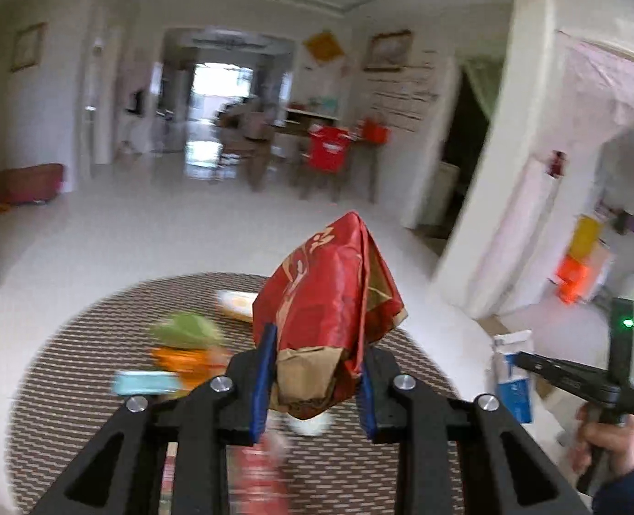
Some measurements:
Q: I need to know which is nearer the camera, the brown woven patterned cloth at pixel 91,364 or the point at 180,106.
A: brown woven patterned cloth at pixel 91,364
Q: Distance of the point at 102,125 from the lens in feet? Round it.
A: 9
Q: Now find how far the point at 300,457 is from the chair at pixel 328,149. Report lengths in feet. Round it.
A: 9
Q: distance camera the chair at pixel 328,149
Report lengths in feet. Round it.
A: 9
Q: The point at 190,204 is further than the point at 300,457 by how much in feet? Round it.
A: 7
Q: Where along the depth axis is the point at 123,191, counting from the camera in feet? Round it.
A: 7
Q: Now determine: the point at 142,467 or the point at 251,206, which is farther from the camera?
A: point at 251,206
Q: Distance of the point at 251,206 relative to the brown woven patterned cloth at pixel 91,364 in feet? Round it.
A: 8
